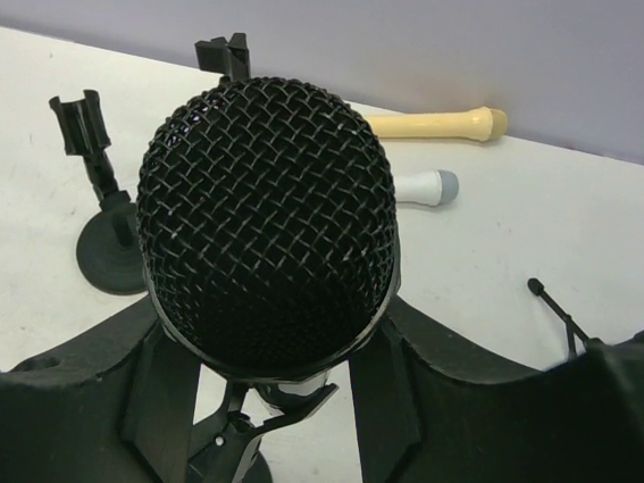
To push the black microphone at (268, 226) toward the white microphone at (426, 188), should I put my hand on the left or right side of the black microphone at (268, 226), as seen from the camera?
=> left
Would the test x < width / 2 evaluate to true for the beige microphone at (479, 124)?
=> no
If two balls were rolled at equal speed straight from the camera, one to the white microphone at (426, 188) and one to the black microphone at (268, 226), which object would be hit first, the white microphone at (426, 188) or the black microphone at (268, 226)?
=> the black microphone
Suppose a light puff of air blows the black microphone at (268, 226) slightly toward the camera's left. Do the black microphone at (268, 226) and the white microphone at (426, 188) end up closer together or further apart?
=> further apart
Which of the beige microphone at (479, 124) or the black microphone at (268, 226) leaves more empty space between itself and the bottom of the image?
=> the beige microphone
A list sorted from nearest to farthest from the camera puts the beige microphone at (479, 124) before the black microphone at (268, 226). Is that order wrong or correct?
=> wrong
